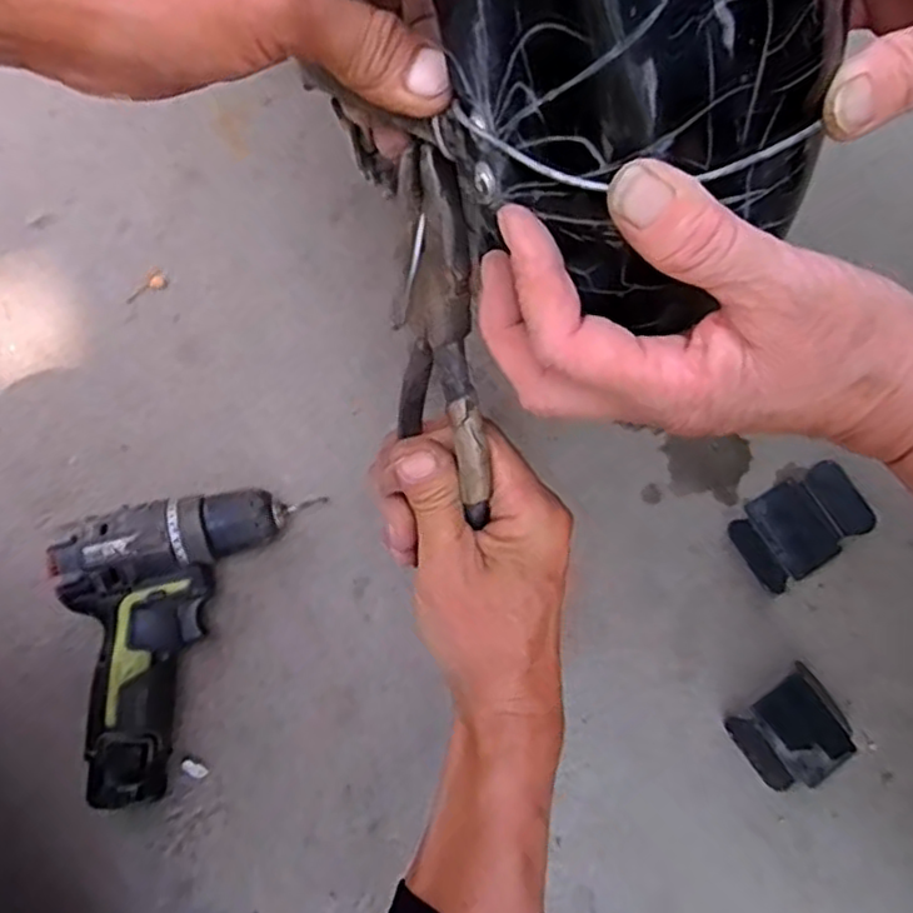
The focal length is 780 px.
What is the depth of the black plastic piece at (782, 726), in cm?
50.7
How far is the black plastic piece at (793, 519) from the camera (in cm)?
53.6
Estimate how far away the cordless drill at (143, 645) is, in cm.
50.2
